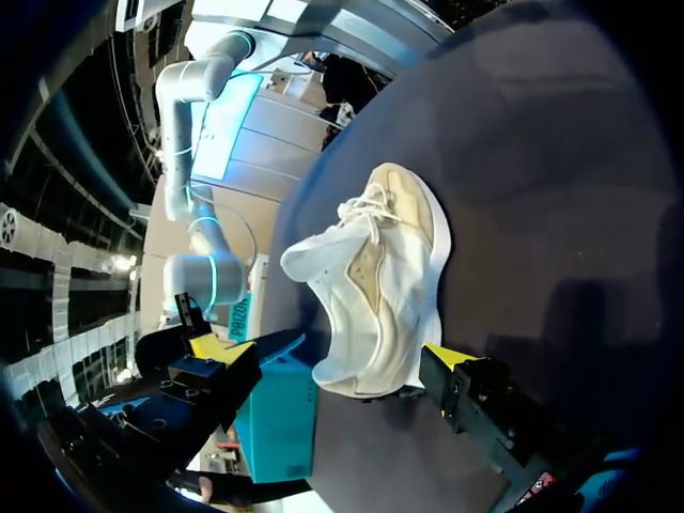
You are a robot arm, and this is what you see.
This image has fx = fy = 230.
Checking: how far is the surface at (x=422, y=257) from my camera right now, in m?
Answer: 0.21
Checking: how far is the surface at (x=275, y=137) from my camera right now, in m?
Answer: 2.30
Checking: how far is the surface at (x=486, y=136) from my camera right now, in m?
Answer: 0.20
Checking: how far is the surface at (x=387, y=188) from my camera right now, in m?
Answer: 0.25
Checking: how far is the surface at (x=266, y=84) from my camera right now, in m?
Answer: 2.34
